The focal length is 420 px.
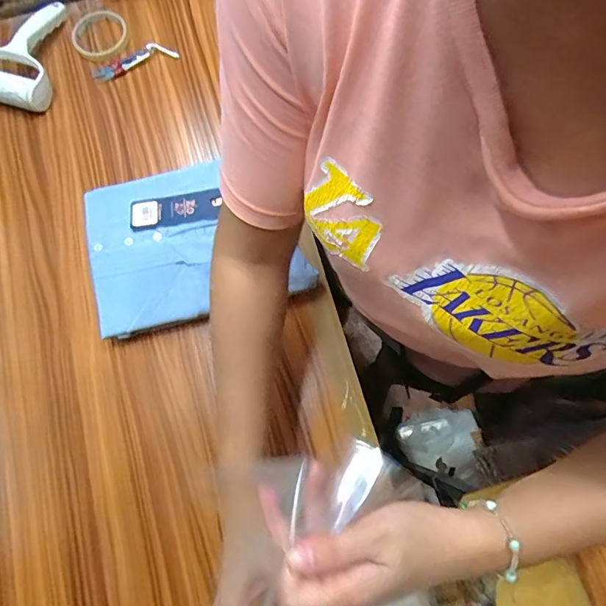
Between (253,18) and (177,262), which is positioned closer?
(253,18)

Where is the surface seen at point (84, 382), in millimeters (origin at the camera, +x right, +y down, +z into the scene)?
(-278, 102, 534)

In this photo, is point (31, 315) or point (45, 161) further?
point (45, 161)

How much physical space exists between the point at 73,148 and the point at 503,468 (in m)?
1.256

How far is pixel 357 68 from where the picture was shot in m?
0.202

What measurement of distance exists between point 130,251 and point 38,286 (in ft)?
0.498

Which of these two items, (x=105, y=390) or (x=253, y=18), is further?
(x=105, y=390)

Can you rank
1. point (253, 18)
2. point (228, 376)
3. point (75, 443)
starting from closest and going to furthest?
1. point (253, 18)
2. point (228, 376)
3. point (75, 443)

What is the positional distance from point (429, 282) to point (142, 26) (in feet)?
2.245

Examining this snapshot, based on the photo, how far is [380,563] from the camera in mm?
238

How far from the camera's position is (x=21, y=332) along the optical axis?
1.822 ft

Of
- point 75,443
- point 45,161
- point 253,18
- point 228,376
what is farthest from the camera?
point 45,161

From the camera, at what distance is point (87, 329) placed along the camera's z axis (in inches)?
21.59

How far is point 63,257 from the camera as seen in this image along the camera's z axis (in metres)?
0.583

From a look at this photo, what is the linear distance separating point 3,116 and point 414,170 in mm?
700

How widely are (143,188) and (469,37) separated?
485 millimetres

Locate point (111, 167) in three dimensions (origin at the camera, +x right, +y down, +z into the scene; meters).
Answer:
(-0.280, -0.199, 0.613)

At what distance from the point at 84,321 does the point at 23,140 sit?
308 mm

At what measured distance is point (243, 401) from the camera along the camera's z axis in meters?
0.356

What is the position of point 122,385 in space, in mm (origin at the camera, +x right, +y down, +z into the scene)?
(-228, 105, 529)

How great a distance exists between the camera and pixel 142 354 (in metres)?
0.538

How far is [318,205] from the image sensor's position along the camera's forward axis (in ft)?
0.897

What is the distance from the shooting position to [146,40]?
0.665 metres
